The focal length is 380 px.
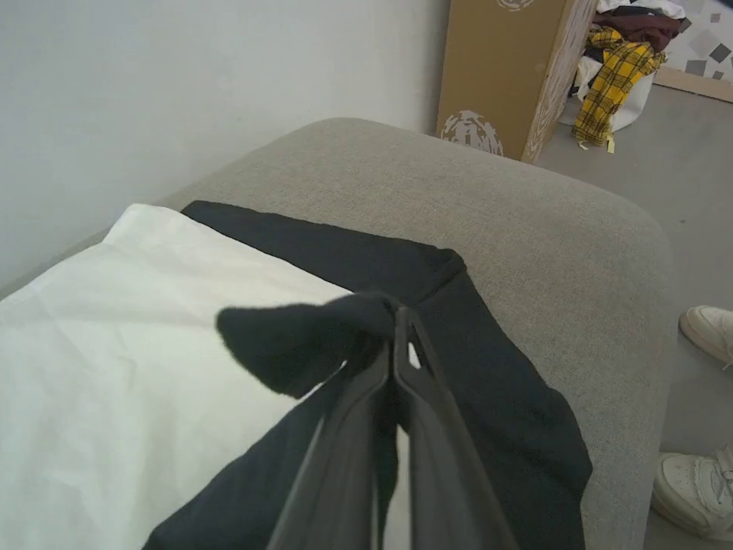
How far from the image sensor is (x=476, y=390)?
0.227 m

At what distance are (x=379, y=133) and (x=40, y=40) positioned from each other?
382mm

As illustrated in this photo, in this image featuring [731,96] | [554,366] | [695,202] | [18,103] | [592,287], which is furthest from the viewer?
[731,96]

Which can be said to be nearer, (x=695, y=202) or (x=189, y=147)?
(x=189, y=147)

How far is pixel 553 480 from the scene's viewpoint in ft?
0.651

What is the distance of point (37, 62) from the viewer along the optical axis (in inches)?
15.24

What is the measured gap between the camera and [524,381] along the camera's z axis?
0.757 ft

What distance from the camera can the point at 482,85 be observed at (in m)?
0.891

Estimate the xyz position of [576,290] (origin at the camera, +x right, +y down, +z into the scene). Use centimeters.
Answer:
(17.5, 1.4, 30.2)

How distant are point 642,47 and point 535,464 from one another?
55.00 inches

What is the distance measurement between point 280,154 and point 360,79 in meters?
0.376

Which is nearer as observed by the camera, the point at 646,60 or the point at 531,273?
the point at 531,273

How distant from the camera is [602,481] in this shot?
21.2 cm

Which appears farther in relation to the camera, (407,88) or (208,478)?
(407,88)

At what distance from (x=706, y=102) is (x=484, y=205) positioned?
182.8 centimetres

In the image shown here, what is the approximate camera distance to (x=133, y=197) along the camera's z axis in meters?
0.524

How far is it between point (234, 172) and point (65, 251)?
0.731 feet

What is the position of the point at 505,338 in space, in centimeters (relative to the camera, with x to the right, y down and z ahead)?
(9.7, 4.5, 25.8)

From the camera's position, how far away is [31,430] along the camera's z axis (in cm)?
23.3

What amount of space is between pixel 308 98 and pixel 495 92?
475 mm

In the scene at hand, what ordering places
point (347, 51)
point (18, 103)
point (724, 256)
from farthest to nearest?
point (724, 256), point (347, 51), point (18, 103)

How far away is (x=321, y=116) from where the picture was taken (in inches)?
28.97

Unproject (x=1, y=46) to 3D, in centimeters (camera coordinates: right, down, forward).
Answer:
(-34.3, -21.5, 36.0)
